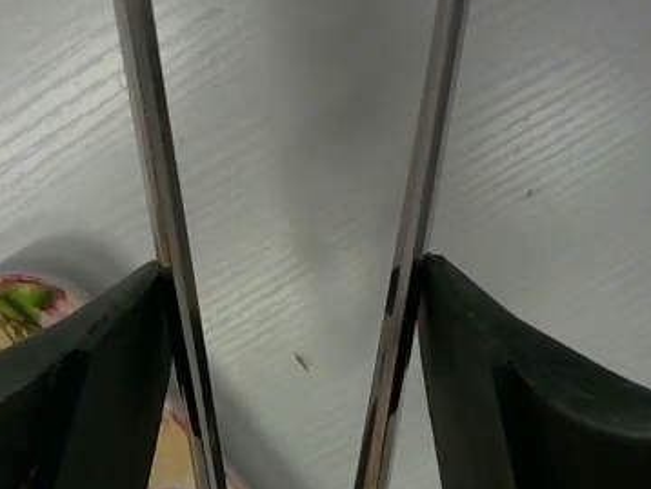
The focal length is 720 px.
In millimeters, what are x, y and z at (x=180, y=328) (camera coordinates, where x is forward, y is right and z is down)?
(154, -31, 17)

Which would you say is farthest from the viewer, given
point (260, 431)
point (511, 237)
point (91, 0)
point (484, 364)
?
point (260, 431)

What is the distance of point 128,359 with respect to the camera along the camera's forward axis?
0.373 feet

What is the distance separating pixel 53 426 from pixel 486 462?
5.3cm

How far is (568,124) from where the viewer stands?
0.193m

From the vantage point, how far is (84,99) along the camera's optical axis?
0.641 ft

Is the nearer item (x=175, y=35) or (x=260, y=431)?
(x=175, y=35)

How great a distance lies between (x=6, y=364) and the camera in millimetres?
93

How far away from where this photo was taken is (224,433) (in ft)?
0.777

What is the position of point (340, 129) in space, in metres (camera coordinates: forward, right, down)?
(0.196, 0.004, -0.032)

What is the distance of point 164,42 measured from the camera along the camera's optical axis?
18.8 cm

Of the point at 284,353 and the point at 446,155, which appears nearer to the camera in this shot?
the point at 446,155

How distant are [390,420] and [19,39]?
15.7cm

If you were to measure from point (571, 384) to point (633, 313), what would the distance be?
14.5cm

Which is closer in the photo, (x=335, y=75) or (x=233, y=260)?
(x=335, y=75)

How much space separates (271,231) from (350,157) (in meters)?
0.032

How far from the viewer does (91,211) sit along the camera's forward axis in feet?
0.685

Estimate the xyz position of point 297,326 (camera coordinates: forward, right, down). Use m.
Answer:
(0.220, -0.009, 0.024)

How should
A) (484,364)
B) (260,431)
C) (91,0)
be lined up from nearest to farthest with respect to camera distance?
1. (484,364)
2. (91,0)
3. (260,431)

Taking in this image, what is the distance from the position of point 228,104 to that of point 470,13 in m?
0.069

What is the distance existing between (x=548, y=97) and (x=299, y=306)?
0.305 ft

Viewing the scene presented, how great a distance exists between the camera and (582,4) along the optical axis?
0.591 feet

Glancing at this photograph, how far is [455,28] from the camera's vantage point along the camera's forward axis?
18.4cm
